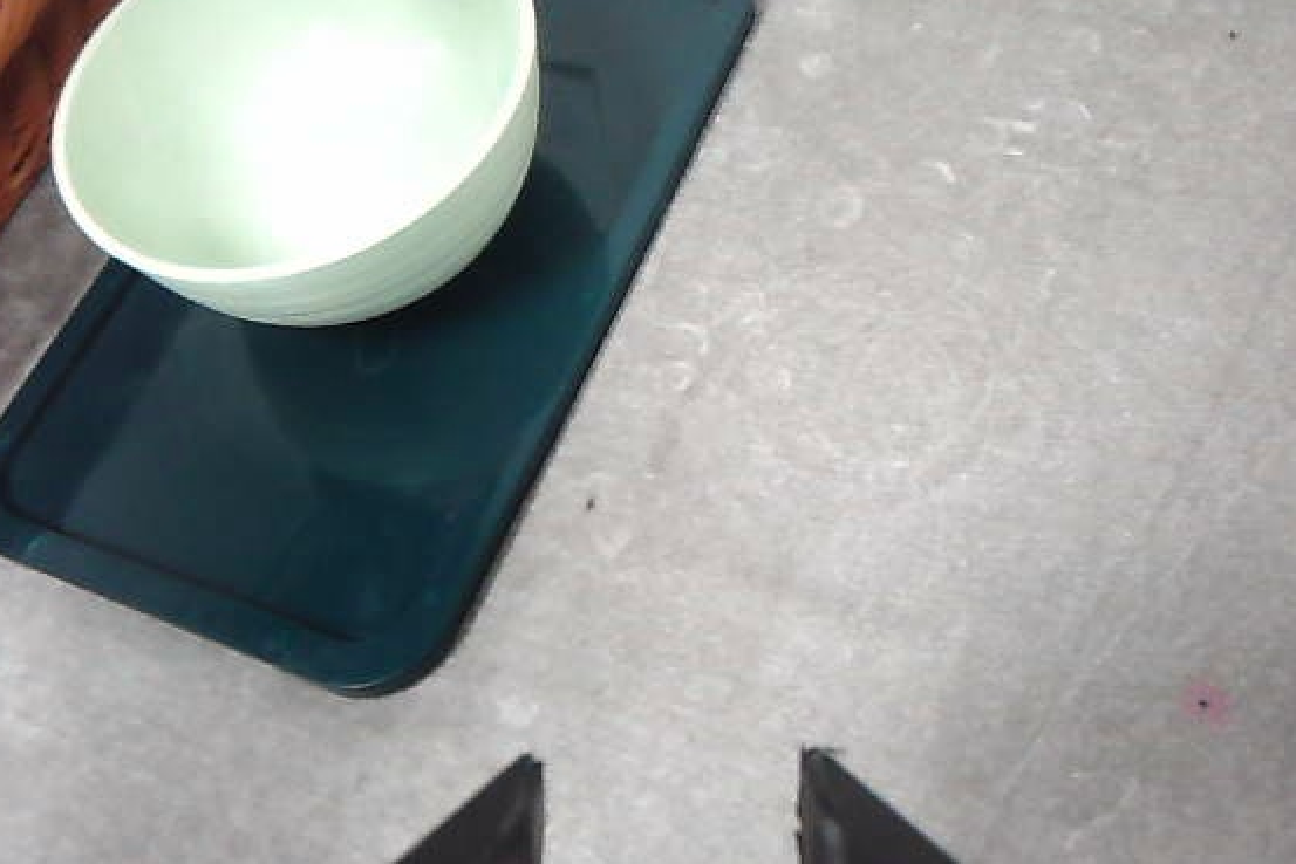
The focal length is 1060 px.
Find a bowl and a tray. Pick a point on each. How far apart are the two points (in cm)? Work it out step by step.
Bowl: at (301, 148), depth ≈ 33.0 cm
Tray: at (301, 495), depth ≈ 29.8 cm
Difference across the image ≈ 10.9 cm
Depth difference = 33.0 - 29.8 = 3.2 cm
Total distance = √(difference across the image² + depth difference²) = √(10.9² + 3.2²) = 11.4 cm
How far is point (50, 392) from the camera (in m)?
0.325
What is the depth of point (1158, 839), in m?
0.237
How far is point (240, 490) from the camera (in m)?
0.302
